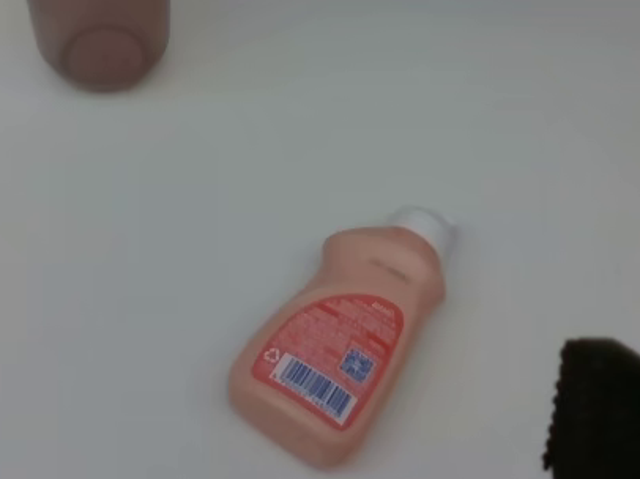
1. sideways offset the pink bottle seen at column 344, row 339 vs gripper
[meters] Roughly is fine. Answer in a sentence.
Centering the tool tip on the pink bottle seen at column 344, row 339 calls for a sideways translation of 0.04 m right.
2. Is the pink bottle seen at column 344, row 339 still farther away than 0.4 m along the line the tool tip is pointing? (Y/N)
N
